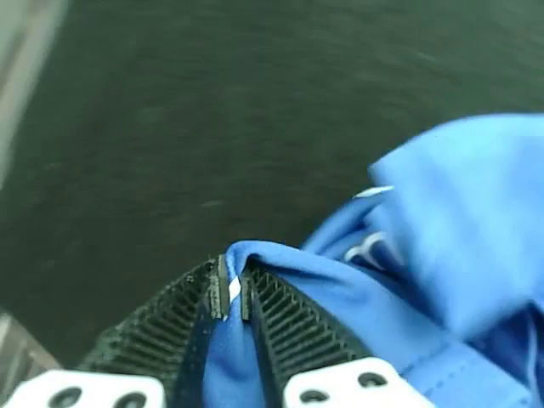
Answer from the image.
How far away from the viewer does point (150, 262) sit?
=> approximately 22.6cm
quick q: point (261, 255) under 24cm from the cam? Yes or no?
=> yes
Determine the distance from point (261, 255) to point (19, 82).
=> approximately 28.3cm
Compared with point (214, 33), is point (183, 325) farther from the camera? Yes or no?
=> no
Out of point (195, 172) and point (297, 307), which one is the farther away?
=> point (195, 172)
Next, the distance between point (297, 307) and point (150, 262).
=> approximately 14.6cm
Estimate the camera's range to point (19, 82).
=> approximately 30.5cm
